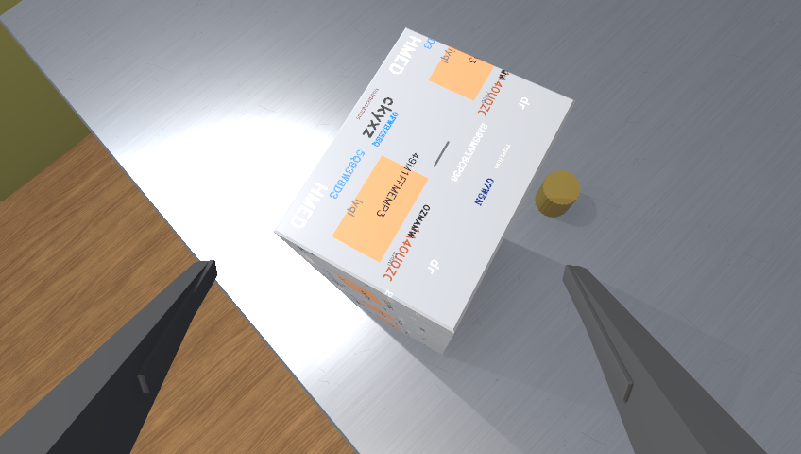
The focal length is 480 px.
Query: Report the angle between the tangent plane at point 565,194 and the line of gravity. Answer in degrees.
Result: approximately 90°
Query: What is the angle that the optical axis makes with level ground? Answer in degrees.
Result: approximately 73°
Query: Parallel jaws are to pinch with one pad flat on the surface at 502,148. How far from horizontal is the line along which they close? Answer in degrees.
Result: approximately 90°
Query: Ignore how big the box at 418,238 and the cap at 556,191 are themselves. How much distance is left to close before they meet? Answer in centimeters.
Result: approximately 3 cm
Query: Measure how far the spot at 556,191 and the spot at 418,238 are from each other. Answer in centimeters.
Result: approximately 19 cm
